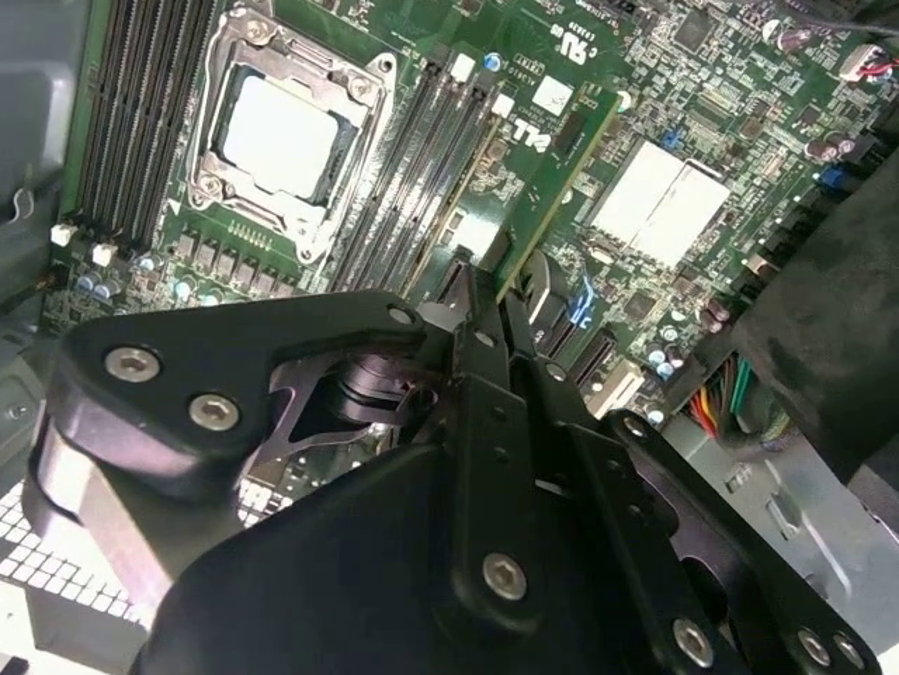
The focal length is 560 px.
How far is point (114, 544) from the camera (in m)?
0.067
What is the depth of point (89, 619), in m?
0.206
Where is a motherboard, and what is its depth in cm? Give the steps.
Pixel: (615, 151)
Edge pixels: (76, 116), (784, 223)
Size in the image = √((784 − 76)² + (223 − 116)²) = 716 px
Physical size ≈ 32.0 cm
Depth = focal length × physical size / size in the image = 560 × 32.0 / 716 = 25.0 cm
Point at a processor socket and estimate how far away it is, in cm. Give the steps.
Pixel: (291, 118)
Edge pixels: (255, 221), (313, 40)
Size in the image = √((313 − 255)² + (221 − 40)²) = 190 px
Physical size ≈ 8.3 cm
Depth = focal length × physical size / size in the image = 560 × 8.3 / 190 = 24.5 cm
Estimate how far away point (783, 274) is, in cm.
22.8
